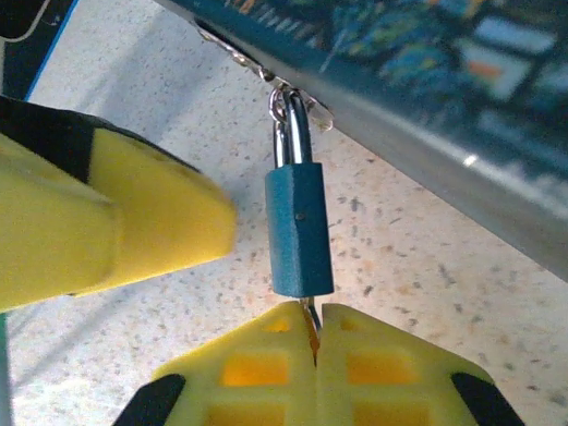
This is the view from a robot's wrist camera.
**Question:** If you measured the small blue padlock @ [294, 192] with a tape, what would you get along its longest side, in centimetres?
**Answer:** around 4.1 cm

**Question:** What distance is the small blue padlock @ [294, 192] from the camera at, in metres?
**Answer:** around 0.080 m

